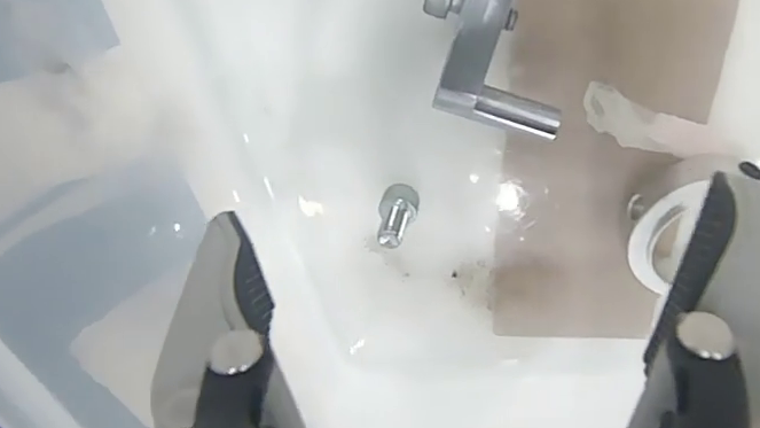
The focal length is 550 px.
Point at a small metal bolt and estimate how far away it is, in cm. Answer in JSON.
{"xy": [401, 201], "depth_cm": 17.6}
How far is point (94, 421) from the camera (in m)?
0.106
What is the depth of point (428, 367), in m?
0.232
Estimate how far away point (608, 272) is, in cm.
19.8
